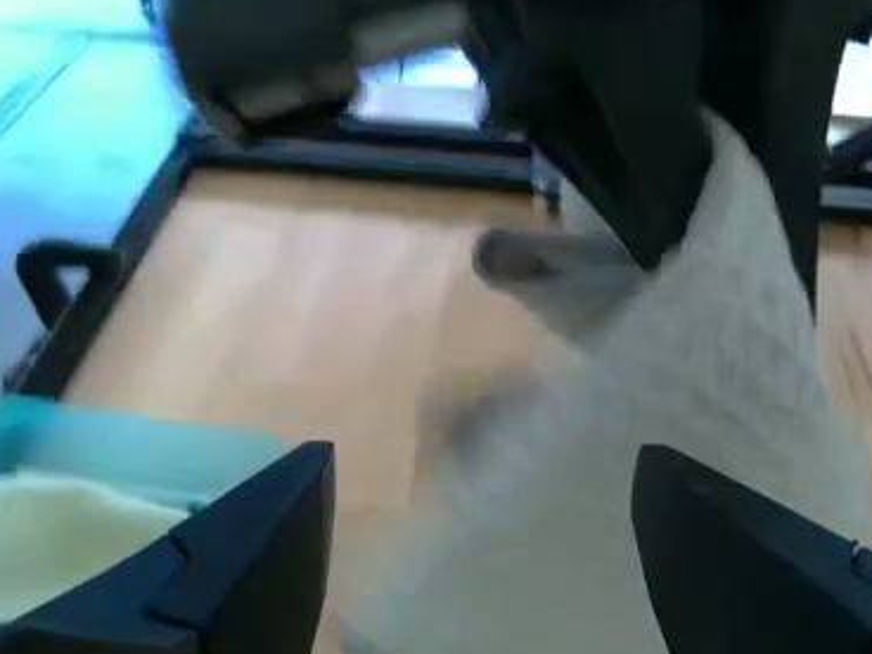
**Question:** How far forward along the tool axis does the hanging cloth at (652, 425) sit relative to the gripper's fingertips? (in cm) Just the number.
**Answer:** 3.2

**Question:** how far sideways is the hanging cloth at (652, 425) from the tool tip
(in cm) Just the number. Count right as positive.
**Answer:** +3.2

